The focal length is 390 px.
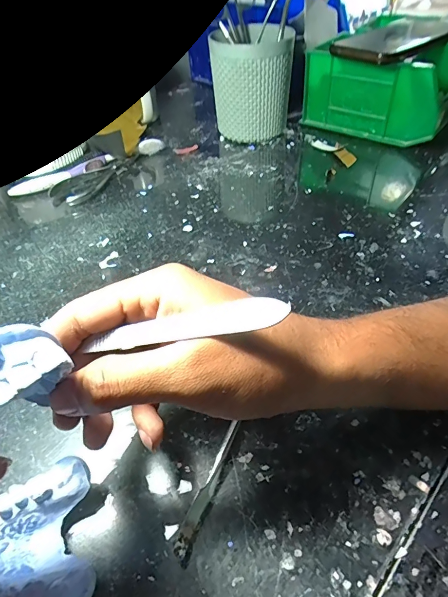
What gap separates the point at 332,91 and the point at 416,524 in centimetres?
46.1

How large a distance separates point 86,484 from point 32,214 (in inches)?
12.13

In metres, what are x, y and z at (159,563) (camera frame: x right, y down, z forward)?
(-0.030, 0.126, 0.186)

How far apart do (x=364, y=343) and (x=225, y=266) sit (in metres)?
0.17

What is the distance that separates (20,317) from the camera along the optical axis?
1.011 feet

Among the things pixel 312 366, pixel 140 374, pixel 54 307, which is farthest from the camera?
pixel 54 307

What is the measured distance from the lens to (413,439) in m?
0.22

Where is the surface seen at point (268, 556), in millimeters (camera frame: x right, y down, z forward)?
(21, 123, 187)

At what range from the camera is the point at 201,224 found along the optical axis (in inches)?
14.98

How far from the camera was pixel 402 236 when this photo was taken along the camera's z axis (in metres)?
0.34

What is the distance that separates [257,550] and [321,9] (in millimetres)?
614

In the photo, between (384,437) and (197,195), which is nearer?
(384,437)

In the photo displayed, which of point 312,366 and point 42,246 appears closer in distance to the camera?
point 312,366

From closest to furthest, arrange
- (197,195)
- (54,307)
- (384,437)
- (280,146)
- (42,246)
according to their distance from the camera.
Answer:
1. (384,437)
2. (54,307)
3. (42,246)
4. (197,195)
5. (280,146)

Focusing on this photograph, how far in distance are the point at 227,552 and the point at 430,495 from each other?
10.7 cm

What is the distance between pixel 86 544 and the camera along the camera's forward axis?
195mm

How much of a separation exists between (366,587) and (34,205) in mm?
429

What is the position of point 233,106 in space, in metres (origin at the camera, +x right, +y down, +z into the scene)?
(0.011, -0.226, 0.461)

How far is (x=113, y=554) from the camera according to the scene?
7.48 inches

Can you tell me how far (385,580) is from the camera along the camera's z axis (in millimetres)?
179

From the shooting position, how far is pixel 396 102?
439mm

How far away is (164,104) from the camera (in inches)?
23.99
